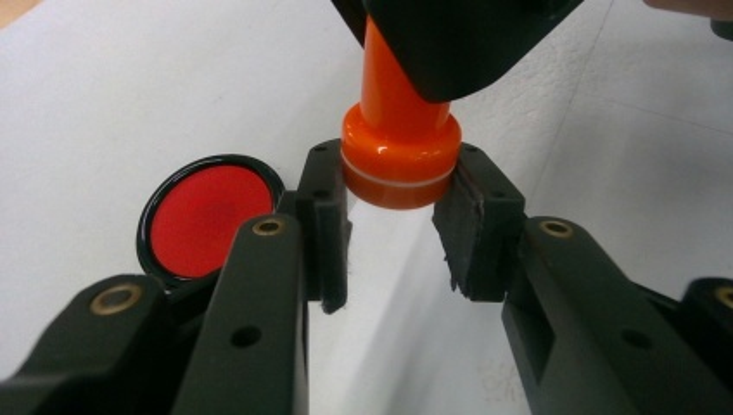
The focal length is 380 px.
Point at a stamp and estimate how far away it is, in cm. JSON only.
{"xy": [398, 147], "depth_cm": 8.4}
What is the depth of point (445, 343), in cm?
14.2
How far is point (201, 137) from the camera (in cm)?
20.7
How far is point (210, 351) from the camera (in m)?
0.048
